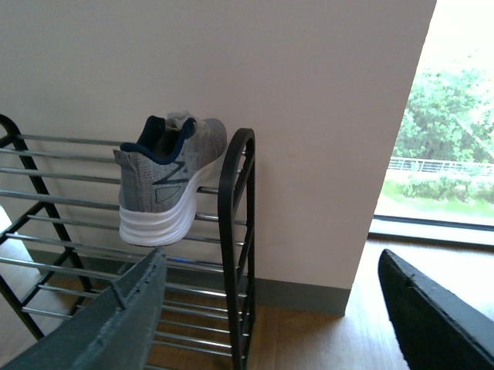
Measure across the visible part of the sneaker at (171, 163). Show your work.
True size ≈ 15.6 cm
Edges: (168, 116), (176, 240)
Apparent size = √((176 − 168)² + (240 − 116)²) = 124 px
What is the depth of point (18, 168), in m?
0.61
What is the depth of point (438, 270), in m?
0.98
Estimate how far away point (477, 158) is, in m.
1.05
